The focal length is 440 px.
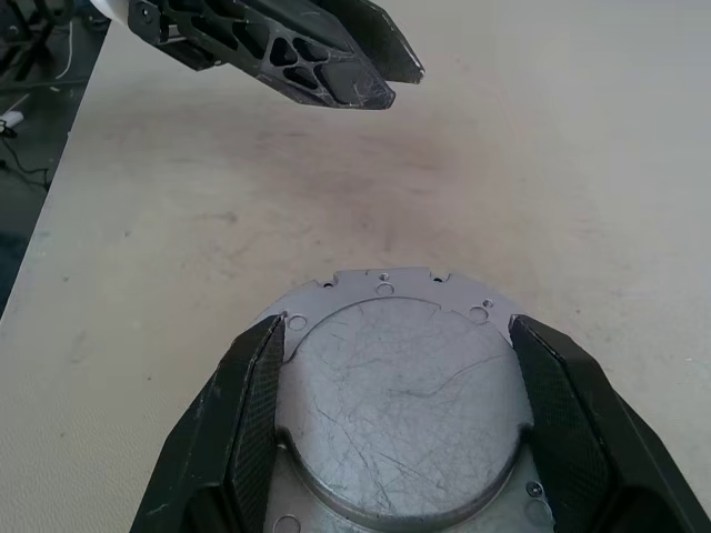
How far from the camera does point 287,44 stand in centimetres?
12.1

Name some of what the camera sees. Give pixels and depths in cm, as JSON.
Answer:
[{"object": "flat grey metal disc", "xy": [400, 388], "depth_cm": 9.3}]

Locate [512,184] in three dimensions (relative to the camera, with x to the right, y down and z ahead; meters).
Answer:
(0.075, -0.037, 0.206)

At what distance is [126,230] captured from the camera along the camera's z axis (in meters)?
0.19

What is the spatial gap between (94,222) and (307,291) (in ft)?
0.44

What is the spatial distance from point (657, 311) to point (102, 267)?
21.2 cm

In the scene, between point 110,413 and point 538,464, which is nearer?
point 538,464

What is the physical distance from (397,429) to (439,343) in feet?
0.07

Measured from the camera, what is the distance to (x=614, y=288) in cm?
16.7

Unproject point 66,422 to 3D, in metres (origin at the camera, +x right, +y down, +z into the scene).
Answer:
(-0.085, 0.047, 0.129)

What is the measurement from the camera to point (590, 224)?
0.618 ft

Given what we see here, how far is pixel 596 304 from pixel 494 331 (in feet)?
0.27

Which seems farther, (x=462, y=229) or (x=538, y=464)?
(x=462, y=229)

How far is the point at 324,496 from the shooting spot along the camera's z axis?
80 mm

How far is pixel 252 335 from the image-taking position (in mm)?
94

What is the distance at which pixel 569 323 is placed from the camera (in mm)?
156

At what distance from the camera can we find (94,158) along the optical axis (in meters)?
0.23

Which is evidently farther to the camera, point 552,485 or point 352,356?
point 352,356
